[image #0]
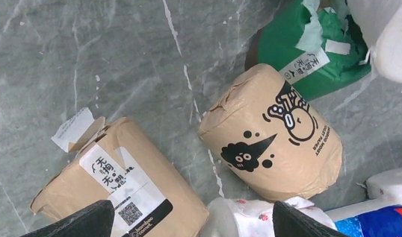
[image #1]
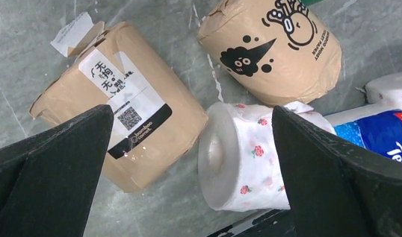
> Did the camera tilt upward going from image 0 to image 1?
no
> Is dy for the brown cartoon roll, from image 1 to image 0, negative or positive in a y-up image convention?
negative
